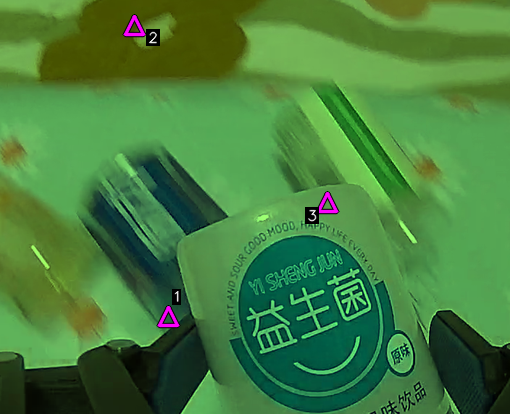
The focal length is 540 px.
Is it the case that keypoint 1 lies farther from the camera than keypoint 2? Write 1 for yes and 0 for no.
0
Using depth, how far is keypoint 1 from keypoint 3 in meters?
Keypoint 3 lies at a distance from keypoint 1 of about 0.160 m.
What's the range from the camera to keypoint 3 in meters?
The distance between the lens and keypoint 3 is 0.128 m.
